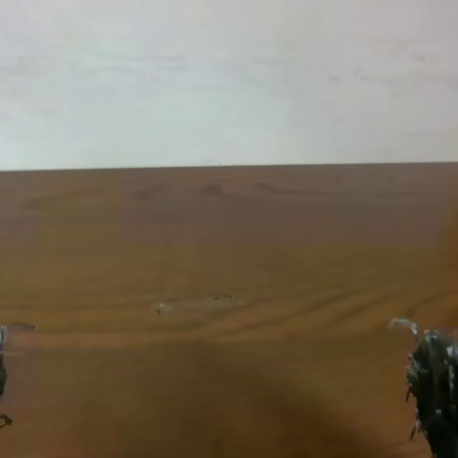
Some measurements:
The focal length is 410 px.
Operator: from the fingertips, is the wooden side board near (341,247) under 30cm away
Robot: no
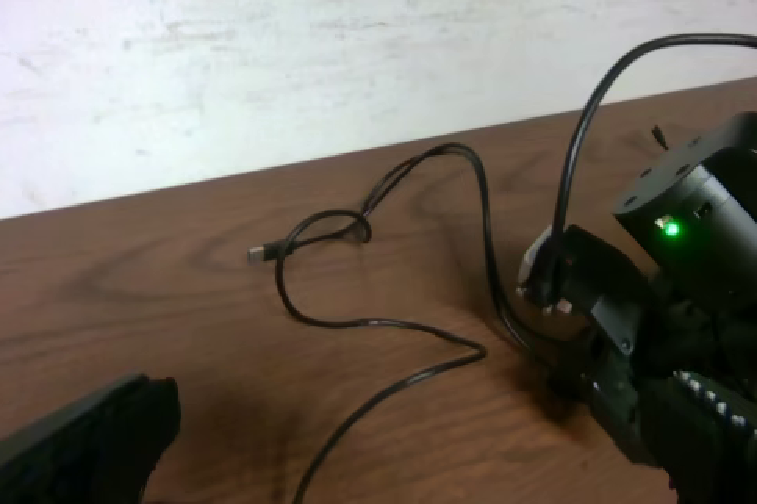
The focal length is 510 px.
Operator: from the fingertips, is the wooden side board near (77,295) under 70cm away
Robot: yes
